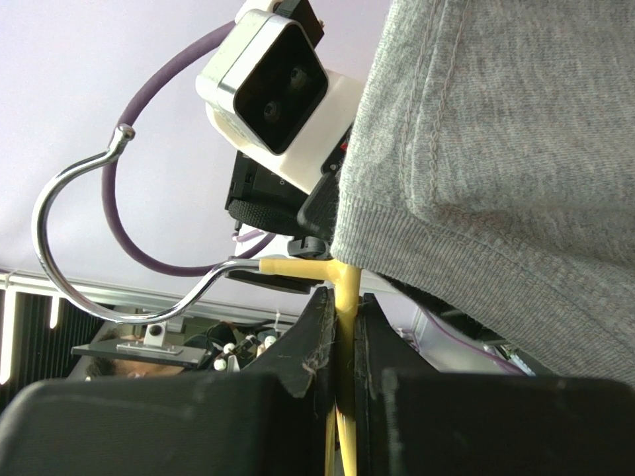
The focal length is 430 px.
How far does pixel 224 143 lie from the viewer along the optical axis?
2.743 ft

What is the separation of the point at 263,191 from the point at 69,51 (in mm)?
691

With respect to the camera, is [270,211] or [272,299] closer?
[270,211]

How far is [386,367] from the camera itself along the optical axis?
2.81 inches

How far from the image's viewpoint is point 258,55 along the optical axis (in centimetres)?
15.9

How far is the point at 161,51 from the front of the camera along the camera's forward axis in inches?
30.09

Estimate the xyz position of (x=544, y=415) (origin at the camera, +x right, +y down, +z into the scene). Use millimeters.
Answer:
(17, 13, 31)

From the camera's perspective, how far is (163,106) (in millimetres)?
800

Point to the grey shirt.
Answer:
(579, 149)

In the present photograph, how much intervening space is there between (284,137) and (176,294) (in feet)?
2.532

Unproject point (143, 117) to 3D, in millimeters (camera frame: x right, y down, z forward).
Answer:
(-315, -221, 802)

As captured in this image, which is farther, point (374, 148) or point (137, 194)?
point (137, 194)

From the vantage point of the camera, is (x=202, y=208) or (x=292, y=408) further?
(x=202, y=208)

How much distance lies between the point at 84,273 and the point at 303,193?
2.512ft

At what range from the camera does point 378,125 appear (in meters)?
0.106

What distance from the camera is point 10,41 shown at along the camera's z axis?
0.729 metres

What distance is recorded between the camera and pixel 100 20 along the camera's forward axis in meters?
0.736

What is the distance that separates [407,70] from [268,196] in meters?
0.156
